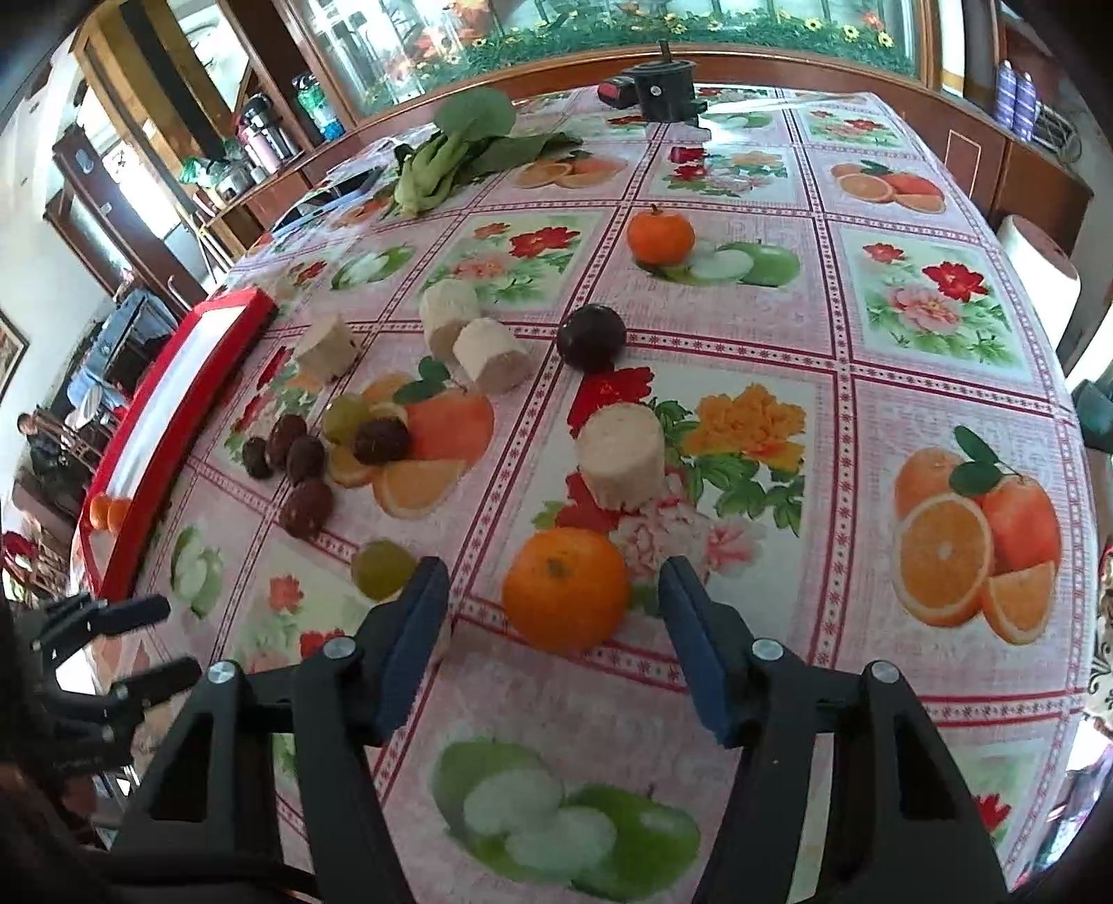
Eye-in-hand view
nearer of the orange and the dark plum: orange
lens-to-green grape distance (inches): 5
